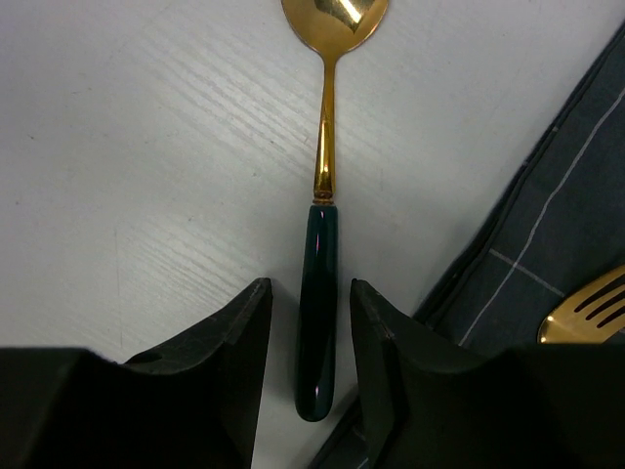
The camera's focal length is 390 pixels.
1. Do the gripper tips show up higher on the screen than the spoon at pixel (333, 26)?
no
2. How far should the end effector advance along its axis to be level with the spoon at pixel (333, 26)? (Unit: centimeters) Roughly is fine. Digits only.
6
